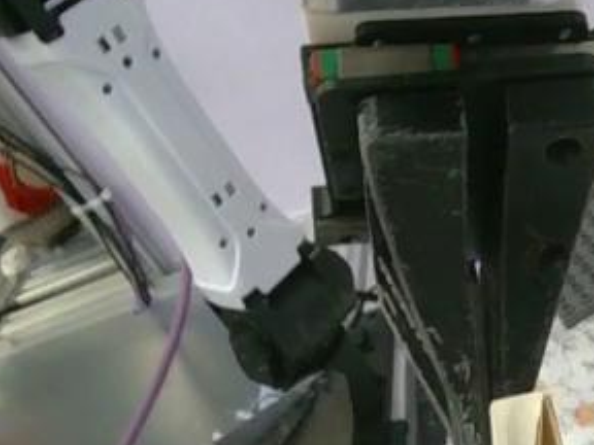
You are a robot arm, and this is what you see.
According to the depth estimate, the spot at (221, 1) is 0.836 m from the camera.
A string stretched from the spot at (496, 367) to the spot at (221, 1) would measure 0.670 m.
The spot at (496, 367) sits 0.217 m from the camera.
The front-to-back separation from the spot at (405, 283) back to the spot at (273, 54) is 0.651 m.
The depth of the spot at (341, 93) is 0.189 m.
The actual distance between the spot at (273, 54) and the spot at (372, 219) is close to 0.656 m.
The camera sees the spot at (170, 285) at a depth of 0.980 m.
